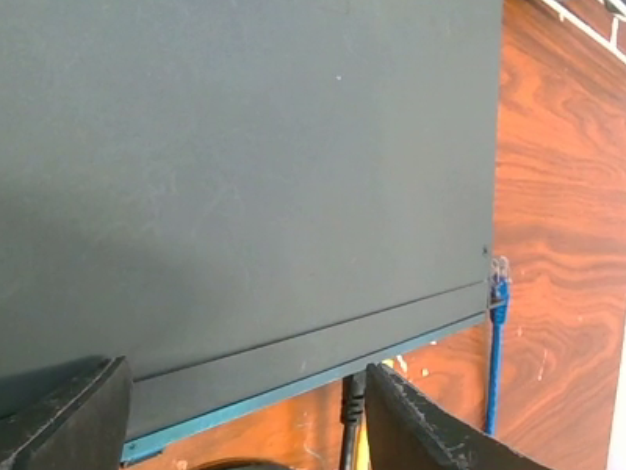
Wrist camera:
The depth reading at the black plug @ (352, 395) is 0.249 meters.
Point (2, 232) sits 0.125 meters from the camera.
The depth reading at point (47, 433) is 0.090 meters.
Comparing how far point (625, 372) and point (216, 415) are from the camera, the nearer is point (216, 415).
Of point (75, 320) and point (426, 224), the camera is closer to point (75, 320).
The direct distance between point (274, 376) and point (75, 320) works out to 0.072 meters.
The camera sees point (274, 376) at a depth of 0.190 meters.
